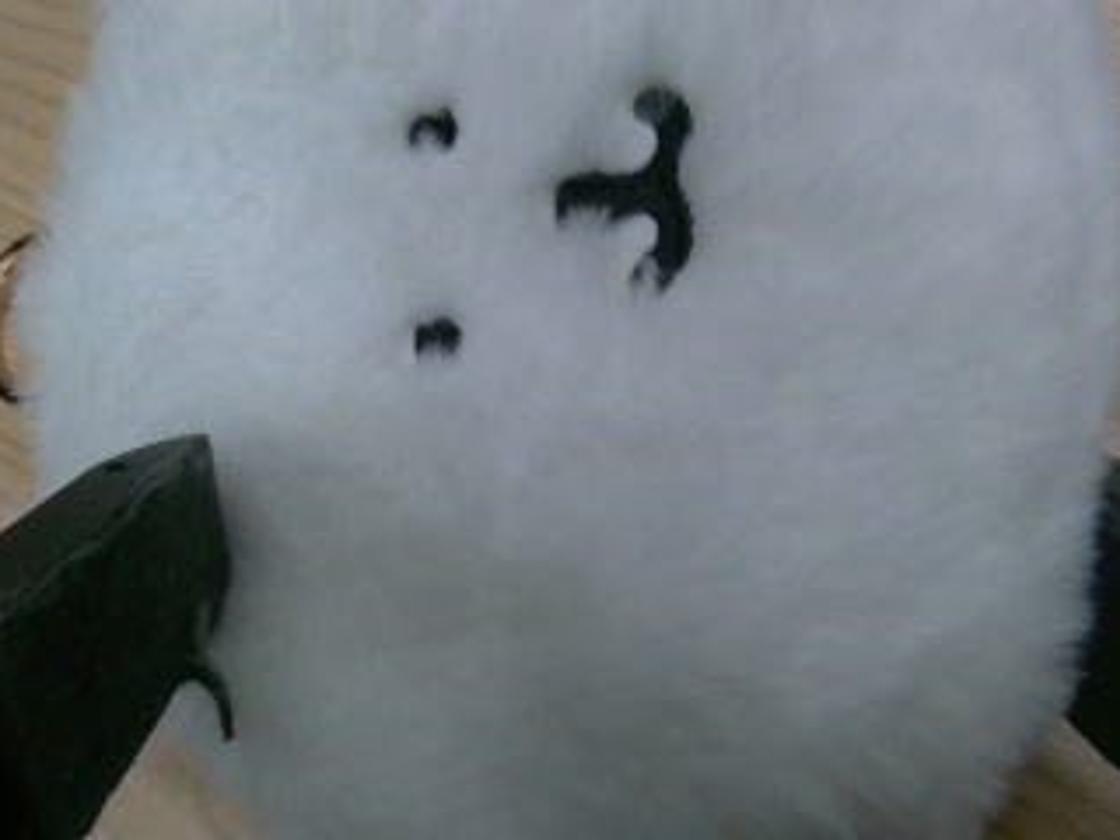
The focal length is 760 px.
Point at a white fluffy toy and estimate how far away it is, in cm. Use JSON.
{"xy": [621, 292], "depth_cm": 9.6}
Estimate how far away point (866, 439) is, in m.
0.086
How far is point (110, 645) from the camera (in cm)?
6.7
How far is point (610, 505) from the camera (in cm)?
8.8
